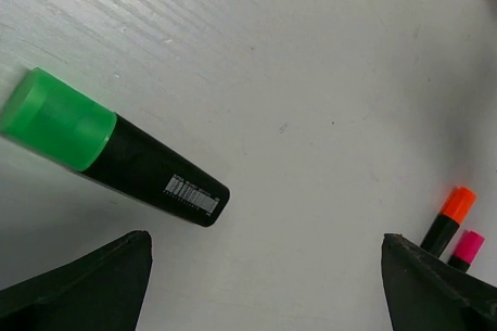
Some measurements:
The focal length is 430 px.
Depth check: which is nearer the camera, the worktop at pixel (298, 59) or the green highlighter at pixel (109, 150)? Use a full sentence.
Of the worktop at pixel (298, 59) and the green highlighter at pixel (109, 150), the camera is closer to the green highlighter.
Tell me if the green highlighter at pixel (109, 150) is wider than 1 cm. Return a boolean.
true
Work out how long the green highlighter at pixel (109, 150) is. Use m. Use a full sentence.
Lengthwise, the green highlighter at pixel (109, 150) comes in at around 0.103 m.
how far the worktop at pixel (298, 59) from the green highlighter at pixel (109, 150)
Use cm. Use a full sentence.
As the crow flies, the worktop at pixel (298, 59) to the green highlighter at pixel (109, 150) is 11.4 cm.
